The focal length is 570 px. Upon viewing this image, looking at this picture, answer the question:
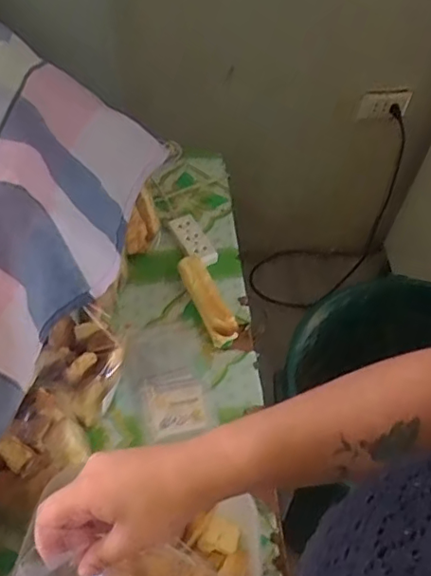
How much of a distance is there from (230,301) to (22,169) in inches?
17.27

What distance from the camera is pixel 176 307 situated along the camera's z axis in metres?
0.874

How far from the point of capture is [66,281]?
1.971 feet

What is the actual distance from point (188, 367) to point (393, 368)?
0.450 m

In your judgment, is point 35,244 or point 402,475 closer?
point 402,475

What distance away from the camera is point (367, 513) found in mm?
267

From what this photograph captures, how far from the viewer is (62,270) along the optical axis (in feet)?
1.935

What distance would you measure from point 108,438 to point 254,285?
0.919 meters

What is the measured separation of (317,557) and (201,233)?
0.712 m

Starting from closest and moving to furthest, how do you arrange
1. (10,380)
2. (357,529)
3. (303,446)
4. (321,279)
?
(357,529)
(303,446)
(10,380)
(321,279)

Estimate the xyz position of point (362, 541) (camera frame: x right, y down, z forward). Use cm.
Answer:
(6.6, 11.3, 25.6)

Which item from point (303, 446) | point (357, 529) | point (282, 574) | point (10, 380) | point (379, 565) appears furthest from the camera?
point (282, 574)

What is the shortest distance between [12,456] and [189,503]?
1.102 feet

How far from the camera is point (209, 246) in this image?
0.931 m

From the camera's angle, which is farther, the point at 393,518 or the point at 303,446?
the point at 303,446

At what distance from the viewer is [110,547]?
34.9 centimetres

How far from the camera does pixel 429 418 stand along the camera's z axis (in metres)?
0.373

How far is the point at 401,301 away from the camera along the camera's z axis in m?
1.046

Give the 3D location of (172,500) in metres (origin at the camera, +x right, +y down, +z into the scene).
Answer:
(-0.026, 0.128, 0.344)

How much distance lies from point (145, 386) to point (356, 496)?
0.550m

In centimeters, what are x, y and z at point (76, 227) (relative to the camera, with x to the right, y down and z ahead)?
(-14.7, -6.4, 60.4)

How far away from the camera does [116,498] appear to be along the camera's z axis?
34.6cm
